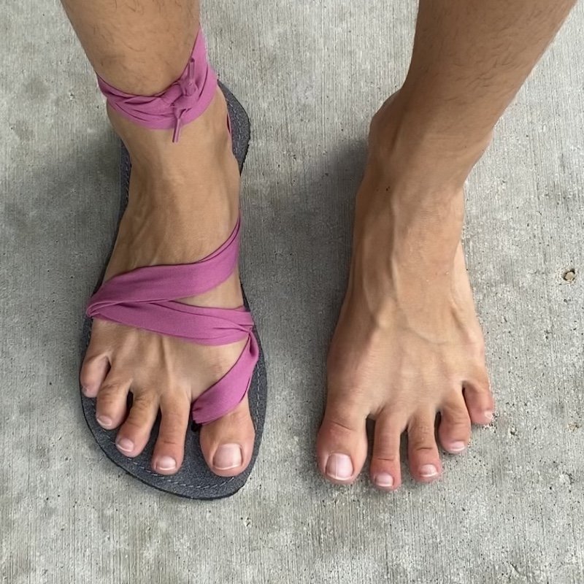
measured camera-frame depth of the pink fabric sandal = 56.1 centimeters
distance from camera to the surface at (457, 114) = 47.4 centimeters
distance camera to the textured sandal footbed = 57.7 centimeters
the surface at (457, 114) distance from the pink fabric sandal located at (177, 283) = 18.8 centimeters
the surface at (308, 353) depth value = 60.6 centimeters
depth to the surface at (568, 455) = 58.9 centimeters
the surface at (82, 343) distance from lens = 59.8 centimeters
